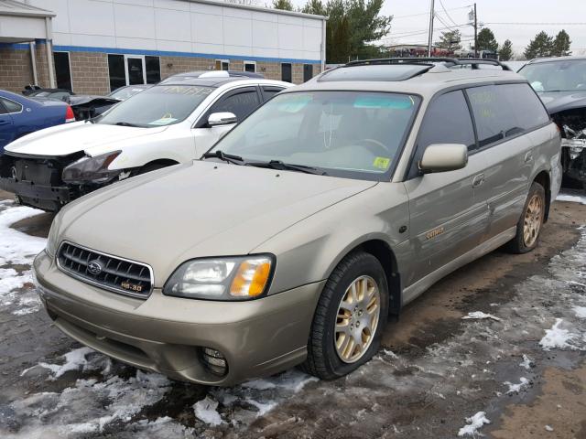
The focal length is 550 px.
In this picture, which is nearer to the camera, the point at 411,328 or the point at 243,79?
the point at 411,328

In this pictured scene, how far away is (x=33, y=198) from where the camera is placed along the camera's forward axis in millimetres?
5562

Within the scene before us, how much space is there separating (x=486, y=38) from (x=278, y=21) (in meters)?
58.5

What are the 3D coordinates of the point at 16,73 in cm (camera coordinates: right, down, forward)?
(-971, -512, 1914)

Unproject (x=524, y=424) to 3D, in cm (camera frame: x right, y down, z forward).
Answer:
(113, 101, 267)

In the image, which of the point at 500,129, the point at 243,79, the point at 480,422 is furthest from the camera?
the point at 243,79

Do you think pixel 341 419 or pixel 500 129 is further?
pixel 500 129

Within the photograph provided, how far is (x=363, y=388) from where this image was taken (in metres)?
2.97

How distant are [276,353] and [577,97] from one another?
679 cm

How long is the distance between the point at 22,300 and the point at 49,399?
60.6 inches

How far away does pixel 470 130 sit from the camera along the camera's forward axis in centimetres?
405

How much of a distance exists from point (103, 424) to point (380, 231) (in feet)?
5.69

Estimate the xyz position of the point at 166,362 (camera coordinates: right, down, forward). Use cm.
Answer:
(-59, 66, 253)

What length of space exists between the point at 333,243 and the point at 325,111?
4.64ft

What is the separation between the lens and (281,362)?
2662 millimetres

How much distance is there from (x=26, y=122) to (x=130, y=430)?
7.46 metres

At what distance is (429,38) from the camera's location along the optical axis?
142 ft

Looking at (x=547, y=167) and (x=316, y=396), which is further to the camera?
(x=547, y=167)

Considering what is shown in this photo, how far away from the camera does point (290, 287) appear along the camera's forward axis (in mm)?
2584

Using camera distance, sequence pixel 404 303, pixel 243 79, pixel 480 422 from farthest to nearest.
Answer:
pixel 243 79, pixel 404 303, pixel 480 422

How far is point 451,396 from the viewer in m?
2.90

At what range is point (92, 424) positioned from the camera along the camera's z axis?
8.70 feet

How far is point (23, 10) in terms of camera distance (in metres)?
17.4
